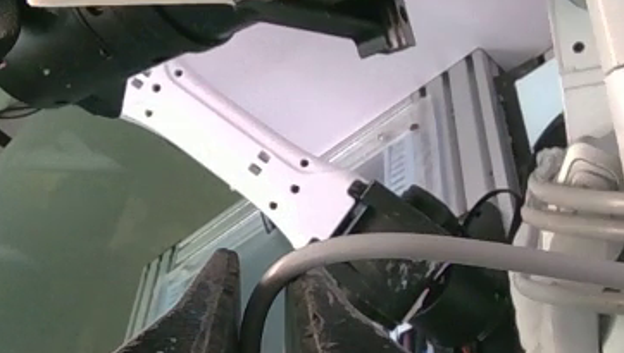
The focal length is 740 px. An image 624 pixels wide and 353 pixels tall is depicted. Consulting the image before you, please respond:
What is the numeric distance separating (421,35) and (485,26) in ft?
0.20

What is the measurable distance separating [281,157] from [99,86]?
0.26m

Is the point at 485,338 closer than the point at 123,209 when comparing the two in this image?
Yes

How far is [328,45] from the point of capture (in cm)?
76.5

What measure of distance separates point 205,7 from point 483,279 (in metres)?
0.38

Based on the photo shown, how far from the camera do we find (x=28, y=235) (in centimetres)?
110.8

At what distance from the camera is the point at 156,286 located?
1.05 meters

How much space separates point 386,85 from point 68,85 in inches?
23.23

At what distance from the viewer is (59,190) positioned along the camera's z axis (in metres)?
1.05

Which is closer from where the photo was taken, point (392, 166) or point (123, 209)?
point (392, 166)

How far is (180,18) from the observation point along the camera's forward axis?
20.5 centimetres

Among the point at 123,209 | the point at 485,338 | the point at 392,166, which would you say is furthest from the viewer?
the point at 123,209

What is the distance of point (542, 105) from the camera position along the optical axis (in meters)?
0.65

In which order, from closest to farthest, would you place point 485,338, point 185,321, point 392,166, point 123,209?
1. point 185,321
2. point 485,338
3. point 392,166
4. point 123,209

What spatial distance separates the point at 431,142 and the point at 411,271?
0.28 metres

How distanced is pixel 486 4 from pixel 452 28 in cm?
4.1

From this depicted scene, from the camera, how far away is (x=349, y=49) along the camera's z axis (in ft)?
2.52

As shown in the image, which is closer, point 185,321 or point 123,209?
point 185,321

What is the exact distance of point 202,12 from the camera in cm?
20.3

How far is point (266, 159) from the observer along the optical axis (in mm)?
490

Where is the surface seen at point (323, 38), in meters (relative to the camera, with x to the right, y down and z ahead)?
(0.010, -0.141, 0.760)

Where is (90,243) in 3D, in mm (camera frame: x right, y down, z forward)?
(-340, 103, 1118)

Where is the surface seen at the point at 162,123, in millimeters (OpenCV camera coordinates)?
(-102, -36, 500)
